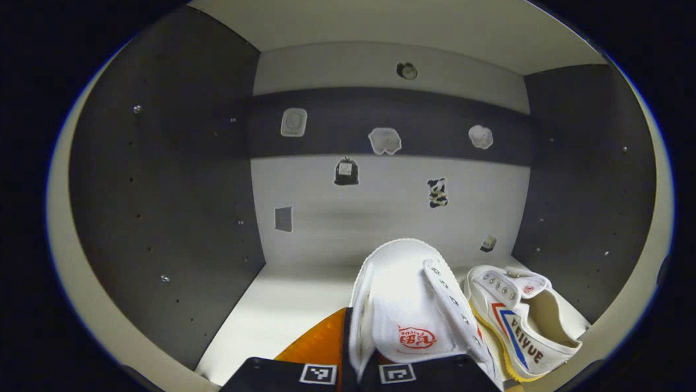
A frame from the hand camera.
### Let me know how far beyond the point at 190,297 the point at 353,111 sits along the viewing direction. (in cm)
Depth difference is 14.0cm.

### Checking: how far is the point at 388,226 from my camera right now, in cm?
Around 33.0cm.

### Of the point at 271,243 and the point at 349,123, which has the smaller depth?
The point at 349,123 is closest.

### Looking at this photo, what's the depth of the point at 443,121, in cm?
Close to 28.0cm.

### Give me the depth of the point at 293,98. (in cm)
It's about 27.7cm away.

